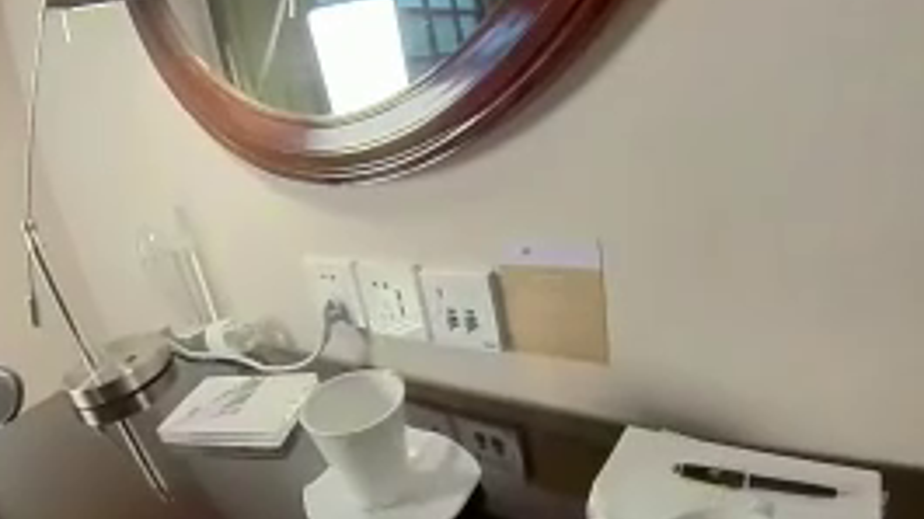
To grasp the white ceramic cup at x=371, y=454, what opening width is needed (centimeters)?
6.9

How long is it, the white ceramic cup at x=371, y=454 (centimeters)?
10.7

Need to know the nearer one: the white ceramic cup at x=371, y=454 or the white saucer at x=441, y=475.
white ceramic cup

